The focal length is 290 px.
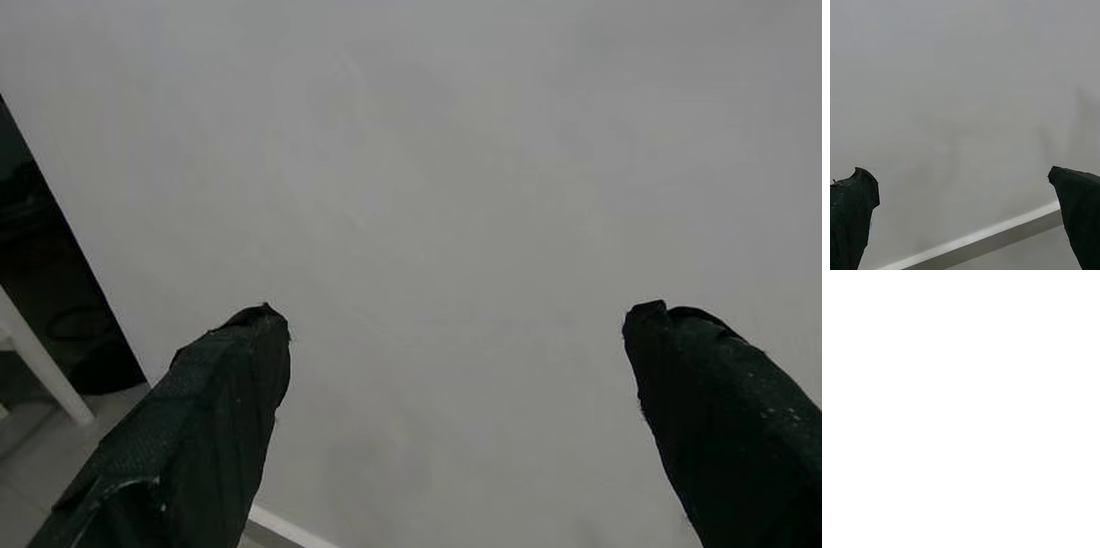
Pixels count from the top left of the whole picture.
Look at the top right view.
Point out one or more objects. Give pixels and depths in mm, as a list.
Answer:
- baseboard (1001, 233): 700 mm

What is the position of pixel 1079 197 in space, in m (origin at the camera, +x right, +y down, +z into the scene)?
(0.034, 0.019, 0.087)

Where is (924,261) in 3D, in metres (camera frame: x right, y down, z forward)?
(-0.099, 0.310, 0.681)

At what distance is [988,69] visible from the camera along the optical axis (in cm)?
43.2

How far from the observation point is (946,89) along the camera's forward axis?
0.432 meters

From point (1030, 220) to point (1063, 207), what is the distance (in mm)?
638

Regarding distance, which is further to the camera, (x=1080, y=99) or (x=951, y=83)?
(x=1080, y=99)

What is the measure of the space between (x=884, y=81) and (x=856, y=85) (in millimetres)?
40

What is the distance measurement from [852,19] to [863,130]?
0.162 m

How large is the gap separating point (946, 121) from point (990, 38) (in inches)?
5.61

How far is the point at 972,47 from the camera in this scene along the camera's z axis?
40.6 cm

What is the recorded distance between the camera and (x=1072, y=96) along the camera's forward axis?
0.510 m

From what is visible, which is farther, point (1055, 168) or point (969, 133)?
point (969, 133)

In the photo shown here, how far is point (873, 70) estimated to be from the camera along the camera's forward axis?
0.389 metres

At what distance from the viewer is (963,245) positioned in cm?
69.3

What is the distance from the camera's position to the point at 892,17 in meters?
0.358

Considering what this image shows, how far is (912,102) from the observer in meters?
0.431
